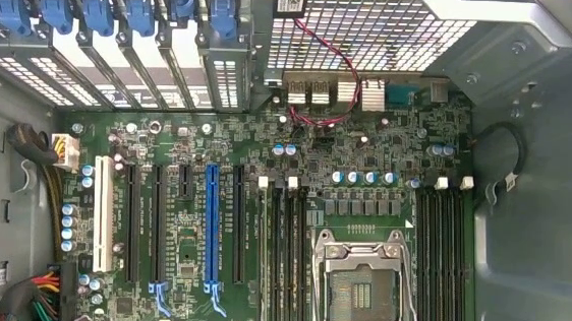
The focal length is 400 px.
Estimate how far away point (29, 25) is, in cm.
19.8
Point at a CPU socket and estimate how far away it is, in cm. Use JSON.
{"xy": [363, 310], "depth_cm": 30.9}
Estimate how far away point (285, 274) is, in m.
0.309
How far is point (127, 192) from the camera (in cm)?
30.3
